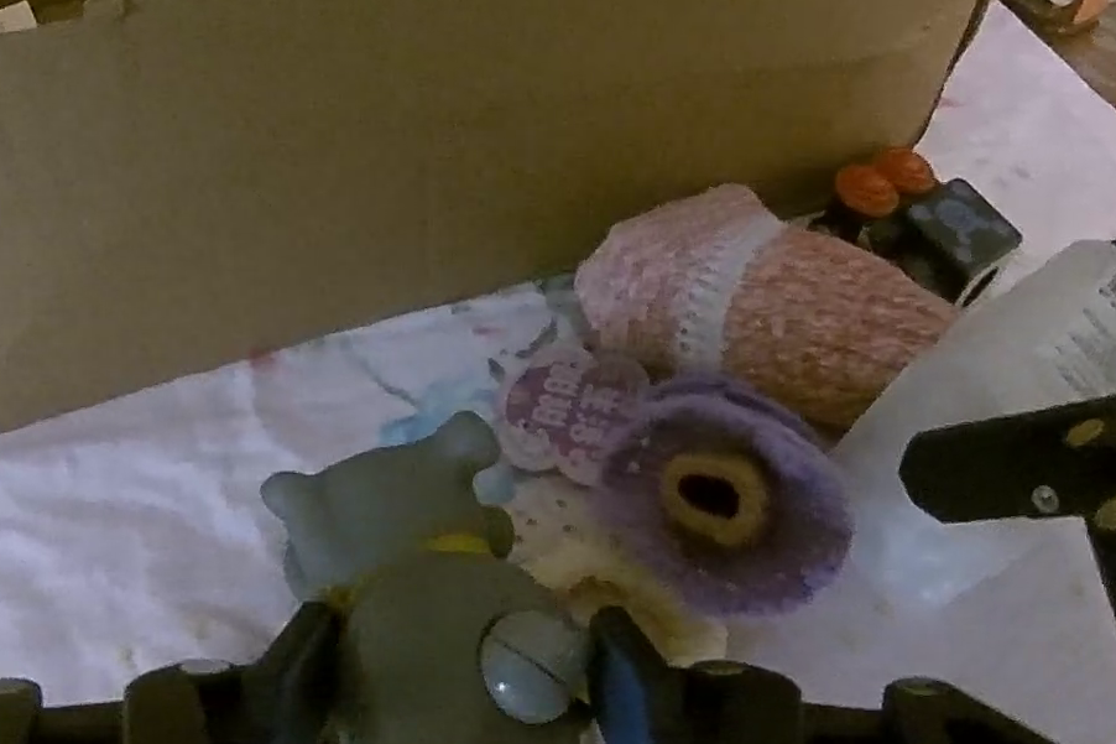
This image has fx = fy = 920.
The wider of the purple knit near [699, 409] and the cardboard box near [218, 164] in real life is the cardboard box.
The cardboard box near [218, 164] sits, compared with the grey toy near [459, 717], to the left in the photo.
The way the purple knit near [699, 409] must go, vertically in the frame, to land at the cardboard box near [218, 164] is up.
